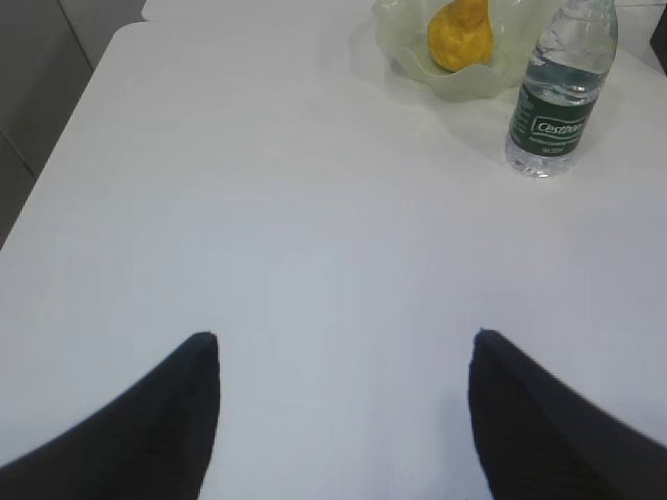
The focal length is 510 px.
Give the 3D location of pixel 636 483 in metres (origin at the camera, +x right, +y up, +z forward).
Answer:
(0.037, -0.031, 0.063)

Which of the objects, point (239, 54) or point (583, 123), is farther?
point (239, 54)

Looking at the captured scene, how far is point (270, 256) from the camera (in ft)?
1.393

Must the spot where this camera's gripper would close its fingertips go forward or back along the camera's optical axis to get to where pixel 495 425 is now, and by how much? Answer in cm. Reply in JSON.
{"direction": "back", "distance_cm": 1.9}

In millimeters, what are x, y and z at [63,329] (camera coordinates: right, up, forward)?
(-204, -73, 390)

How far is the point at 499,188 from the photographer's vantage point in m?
0.462

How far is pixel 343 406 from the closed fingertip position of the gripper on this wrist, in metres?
0.238

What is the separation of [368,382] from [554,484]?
0.283 metres

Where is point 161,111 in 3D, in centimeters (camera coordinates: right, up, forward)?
(-18.5, 13.0, 55.3)

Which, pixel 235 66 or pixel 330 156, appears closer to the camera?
pixel 330 156

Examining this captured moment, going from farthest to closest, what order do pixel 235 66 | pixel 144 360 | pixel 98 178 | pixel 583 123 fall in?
pixel 235 66 > pixel 98 178 > pixel 583 123 > pixel 144 360

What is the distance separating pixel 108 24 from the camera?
1.274 metres

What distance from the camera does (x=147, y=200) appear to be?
18.52 inches

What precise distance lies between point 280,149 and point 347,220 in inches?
4.51

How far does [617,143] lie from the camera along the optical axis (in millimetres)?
492

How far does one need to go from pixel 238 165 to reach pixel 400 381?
26.0cm

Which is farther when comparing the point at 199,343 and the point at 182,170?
the point at 182,170

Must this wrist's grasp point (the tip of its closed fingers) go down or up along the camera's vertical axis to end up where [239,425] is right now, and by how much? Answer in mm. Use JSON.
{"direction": "down", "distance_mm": 95}

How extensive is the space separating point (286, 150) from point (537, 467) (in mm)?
446

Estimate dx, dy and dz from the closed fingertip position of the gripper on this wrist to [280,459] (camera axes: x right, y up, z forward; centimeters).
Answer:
(-3.6, -11.1, 20.4)

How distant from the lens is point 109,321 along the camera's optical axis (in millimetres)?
392

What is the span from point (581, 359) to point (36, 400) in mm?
376

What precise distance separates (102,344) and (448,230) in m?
0.285

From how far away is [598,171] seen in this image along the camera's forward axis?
18.51 inches

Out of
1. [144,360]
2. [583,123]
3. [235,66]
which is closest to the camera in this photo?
[144,360]

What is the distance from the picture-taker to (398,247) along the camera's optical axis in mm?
425

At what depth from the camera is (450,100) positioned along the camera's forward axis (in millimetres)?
544
